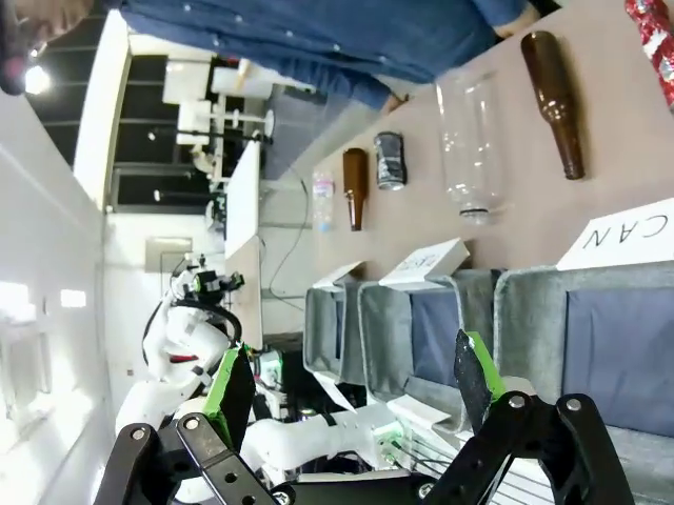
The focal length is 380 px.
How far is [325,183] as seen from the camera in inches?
44.66

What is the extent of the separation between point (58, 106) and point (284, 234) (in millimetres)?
3928

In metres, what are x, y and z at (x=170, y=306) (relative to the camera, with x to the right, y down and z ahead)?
(-0.454, 0.123, 0.937)

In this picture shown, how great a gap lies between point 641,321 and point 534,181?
0.763ft

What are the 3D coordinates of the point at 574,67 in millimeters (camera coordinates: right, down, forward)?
(299, -247, 384)

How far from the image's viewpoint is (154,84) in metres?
4.14

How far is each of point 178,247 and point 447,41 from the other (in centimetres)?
421.2

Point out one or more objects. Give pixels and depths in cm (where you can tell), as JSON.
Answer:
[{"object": "dark can", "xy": [390, 160], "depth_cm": 72.8}, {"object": "grey basket", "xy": [527, 316], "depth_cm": 41.7}, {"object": "dented red can", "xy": [653, 33]}]

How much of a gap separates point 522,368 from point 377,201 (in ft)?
1.70

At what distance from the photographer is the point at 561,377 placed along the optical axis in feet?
1.30

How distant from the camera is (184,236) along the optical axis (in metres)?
4.26

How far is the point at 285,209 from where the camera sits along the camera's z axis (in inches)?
71.50

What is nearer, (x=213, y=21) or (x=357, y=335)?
(x=213, y=21)

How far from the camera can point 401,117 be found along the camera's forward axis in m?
0.76

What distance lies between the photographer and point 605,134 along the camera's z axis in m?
0.36

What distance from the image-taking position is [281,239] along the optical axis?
1789 mm

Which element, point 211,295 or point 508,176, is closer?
point 508,176

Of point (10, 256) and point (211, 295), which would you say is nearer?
point (211, 295)
